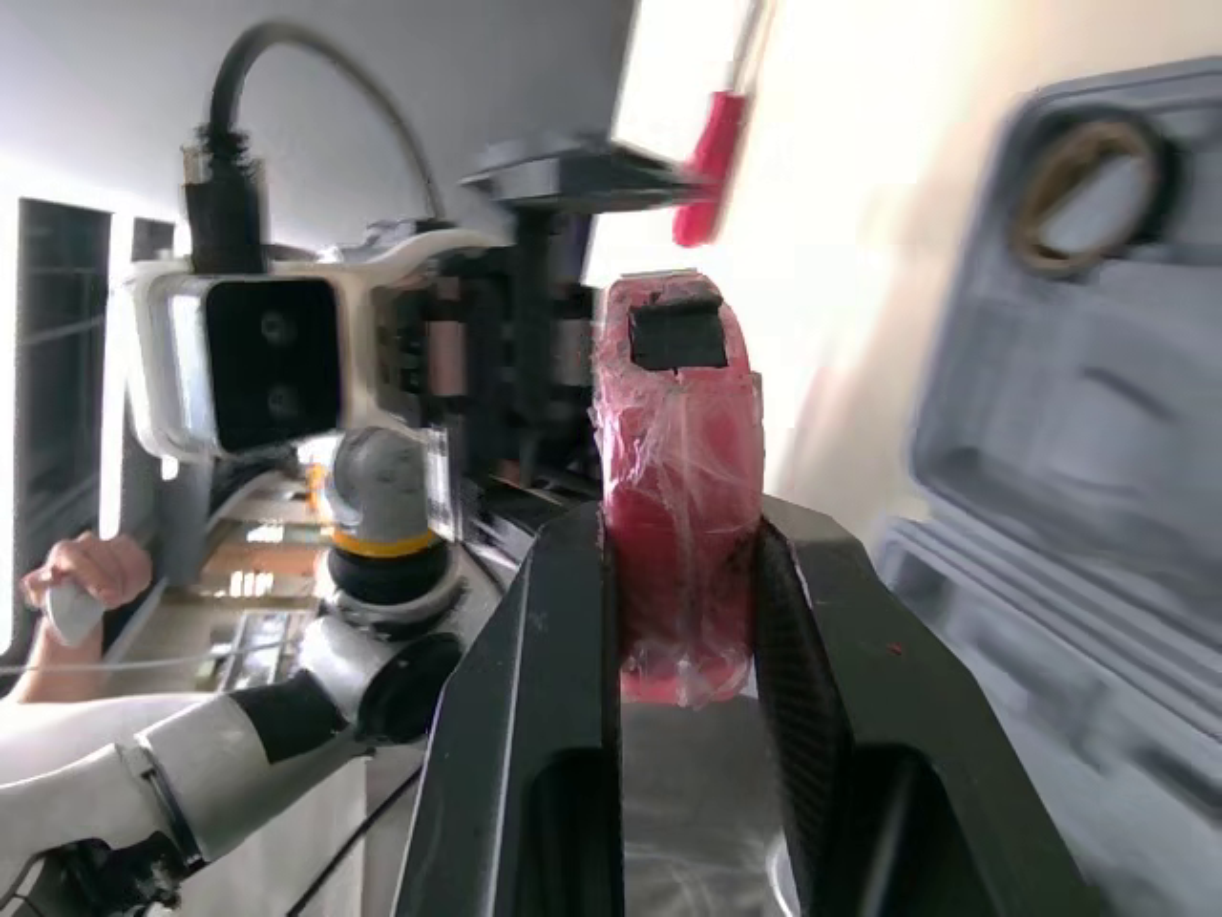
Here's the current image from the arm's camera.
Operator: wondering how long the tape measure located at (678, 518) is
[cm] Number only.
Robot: 5.9
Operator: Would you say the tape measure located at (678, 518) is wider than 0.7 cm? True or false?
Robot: True.
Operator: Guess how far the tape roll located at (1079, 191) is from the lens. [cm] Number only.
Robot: 20.0
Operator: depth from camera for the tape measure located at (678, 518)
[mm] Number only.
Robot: 83
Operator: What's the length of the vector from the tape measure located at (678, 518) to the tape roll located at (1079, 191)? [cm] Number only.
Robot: 18.3
